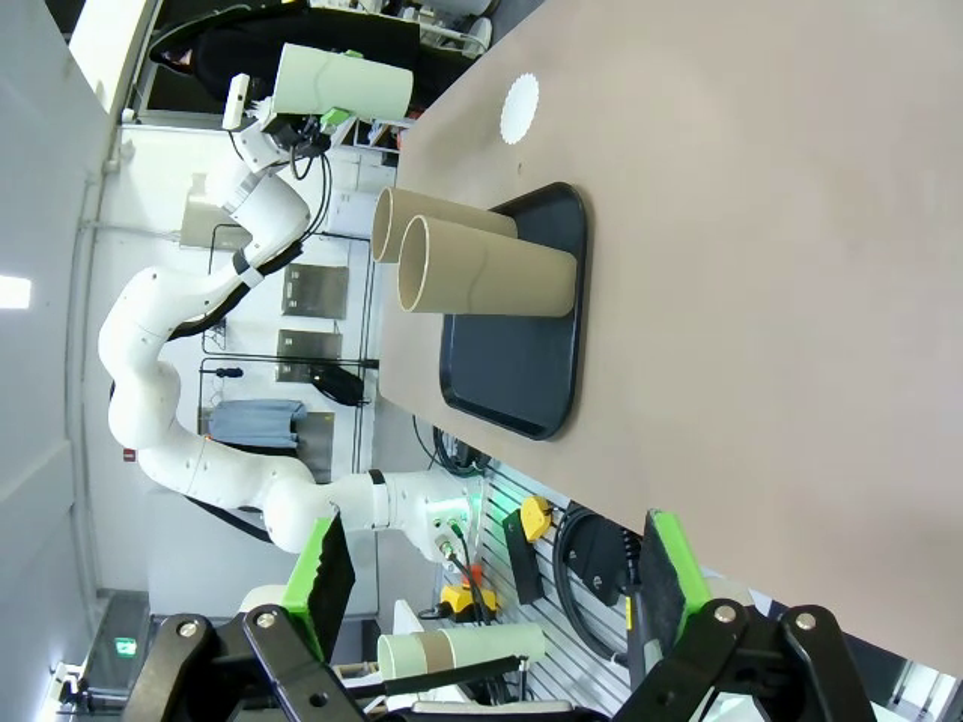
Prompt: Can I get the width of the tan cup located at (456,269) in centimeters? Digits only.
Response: 7.1

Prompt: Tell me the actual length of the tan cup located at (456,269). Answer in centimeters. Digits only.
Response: 16.6

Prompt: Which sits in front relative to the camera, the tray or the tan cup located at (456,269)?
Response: tan cup

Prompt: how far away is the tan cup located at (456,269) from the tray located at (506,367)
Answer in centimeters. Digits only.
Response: 21.5

